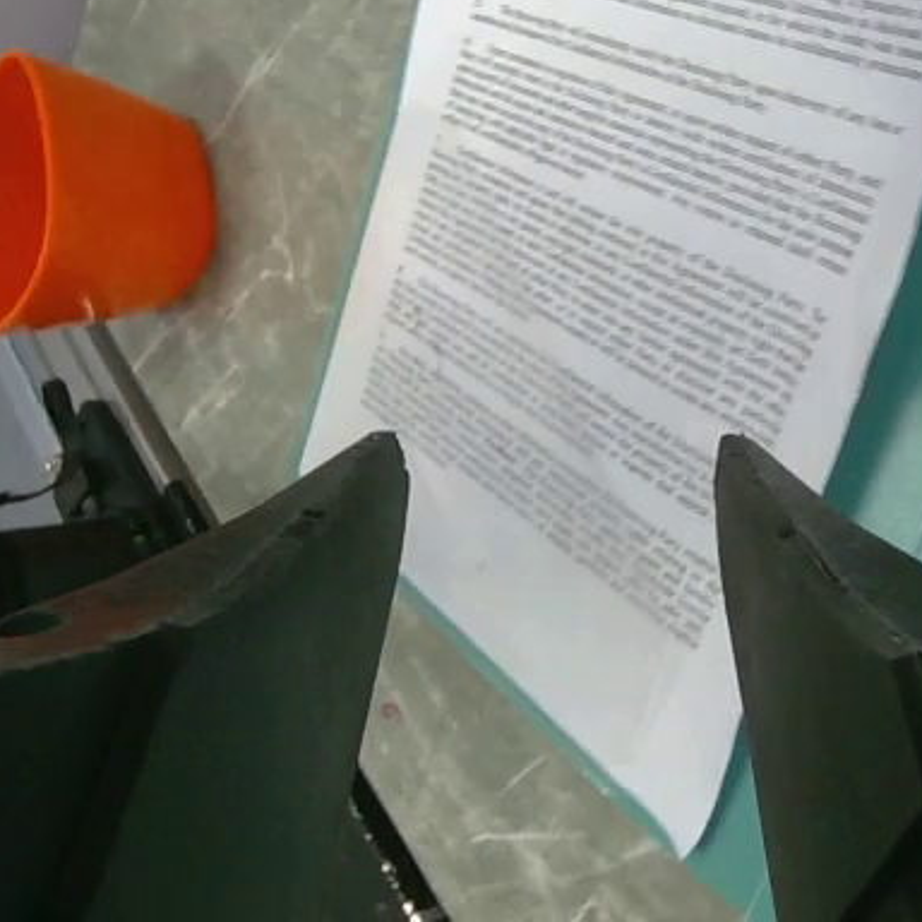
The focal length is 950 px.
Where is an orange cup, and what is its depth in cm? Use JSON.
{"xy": [82, 188], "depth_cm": 36.8}
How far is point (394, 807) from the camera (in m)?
0.337
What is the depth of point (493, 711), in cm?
30.5
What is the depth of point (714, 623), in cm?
25.1
